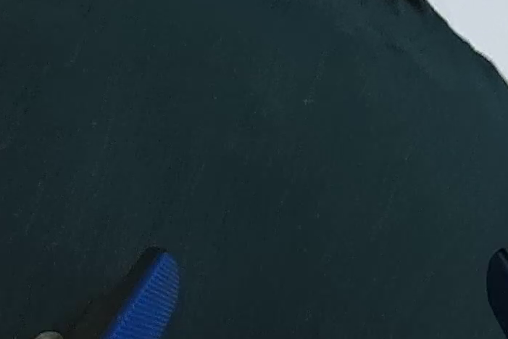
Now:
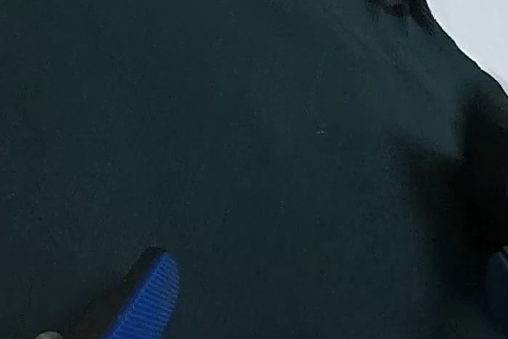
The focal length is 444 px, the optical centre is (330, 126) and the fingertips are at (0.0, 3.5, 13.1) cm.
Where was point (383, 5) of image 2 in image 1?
out of view
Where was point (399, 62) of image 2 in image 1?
[390, 41]
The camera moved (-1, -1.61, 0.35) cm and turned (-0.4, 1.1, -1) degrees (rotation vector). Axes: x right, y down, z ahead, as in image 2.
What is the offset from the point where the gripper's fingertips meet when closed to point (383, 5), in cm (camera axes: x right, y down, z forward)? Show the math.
Same point in image 1: out of view, so can't triangulate
Depth ≈ 29.7 cm
Right of the camera ≈ 3.7 cm
Down from the camera ≈ -8.3 cm
Offset = (right, down, depth) − fingertips = (3.7, -8.3, 29.7) − (0.0, 3.5, 13.1) = (3.7, -11.8, 16.6) cm
Would closing now pinch that exact spot? no
